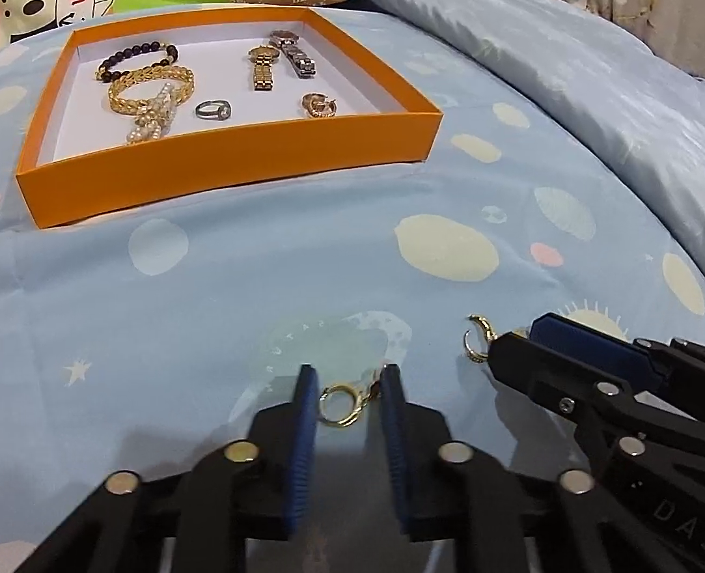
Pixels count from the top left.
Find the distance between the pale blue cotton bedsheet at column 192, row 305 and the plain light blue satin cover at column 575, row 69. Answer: 18.0 inches
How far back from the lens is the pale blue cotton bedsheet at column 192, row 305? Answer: 5.3 inches
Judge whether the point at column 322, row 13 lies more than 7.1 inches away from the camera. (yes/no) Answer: Yes
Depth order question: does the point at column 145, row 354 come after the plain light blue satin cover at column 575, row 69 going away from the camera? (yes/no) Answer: No
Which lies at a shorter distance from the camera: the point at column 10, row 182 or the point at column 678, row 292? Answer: The point at column 10, row 182
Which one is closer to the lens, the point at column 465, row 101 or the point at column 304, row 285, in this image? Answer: The point at column 304, row 285
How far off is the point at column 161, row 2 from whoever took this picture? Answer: 13.6 inches
